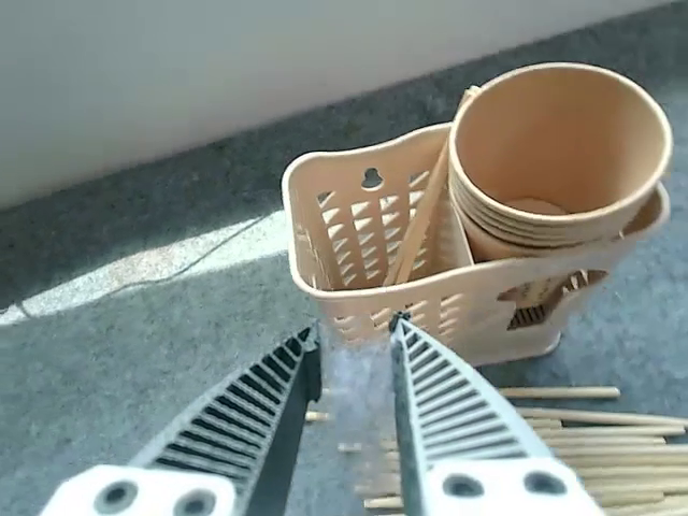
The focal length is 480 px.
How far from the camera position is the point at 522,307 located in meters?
0.255

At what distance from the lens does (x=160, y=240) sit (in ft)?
1.339

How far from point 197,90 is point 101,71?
7.2 centimetres

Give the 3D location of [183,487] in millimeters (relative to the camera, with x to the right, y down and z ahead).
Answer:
(-24, 34, 73)

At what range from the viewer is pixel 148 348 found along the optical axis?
36.2 centimetres

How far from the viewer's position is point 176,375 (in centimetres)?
34.9

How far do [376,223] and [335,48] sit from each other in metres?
0.213

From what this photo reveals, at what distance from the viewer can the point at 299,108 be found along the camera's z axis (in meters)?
0.453

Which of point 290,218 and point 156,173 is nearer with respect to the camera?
point 290,218

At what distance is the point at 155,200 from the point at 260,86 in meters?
0.136

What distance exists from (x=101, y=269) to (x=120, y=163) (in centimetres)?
10.8

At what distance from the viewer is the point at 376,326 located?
21.5cm

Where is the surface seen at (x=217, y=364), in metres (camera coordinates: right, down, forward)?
(-0.091, 0.076, 0.348)

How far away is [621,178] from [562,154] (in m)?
0.031

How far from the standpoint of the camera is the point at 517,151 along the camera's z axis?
0.227m

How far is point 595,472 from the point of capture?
0.277 meters

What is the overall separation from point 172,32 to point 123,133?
0.108 m

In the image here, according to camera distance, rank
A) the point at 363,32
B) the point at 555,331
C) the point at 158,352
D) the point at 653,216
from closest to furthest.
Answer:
the point at 653,216
the point at 555,331
the point at 158,352
the point at 363,32

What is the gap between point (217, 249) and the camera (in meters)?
0.395

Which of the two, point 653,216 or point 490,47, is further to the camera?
point 490,47

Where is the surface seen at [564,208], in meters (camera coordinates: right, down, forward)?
(0.111, -0.025, 0.245)

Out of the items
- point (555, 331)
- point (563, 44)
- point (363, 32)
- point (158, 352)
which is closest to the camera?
point (555, 331)

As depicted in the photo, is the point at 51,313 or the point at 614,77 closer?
the point at 614,77
